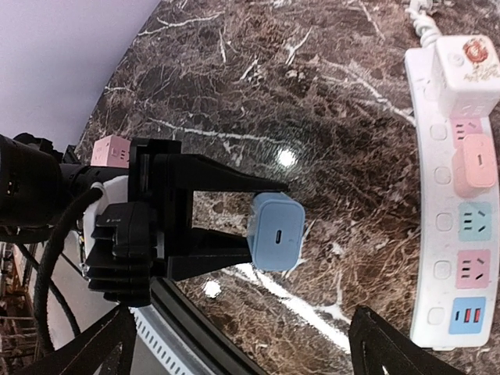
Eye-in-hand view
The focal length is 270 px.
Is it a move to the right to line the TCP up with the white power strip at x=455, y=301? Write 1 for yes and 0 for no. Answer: 1
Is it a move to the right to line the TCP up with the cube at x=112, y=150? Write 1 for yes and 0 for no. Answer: 0
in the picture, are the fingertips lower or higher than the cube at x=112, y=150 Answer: lower
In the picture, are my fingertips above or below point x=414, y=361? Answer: above
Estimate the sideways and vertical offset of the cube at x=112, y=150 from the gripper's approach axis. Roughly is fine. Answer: 22 cm left, 3 cm down
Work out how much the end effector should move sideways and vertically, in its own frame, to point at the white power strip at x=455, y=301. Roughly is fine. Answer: 18 cm right, 7 cm down
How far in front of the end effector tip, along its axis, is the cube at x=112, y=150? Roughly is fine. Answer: 33 cm
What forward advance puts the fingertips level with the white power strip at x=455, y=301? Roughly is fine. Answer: 5 cm
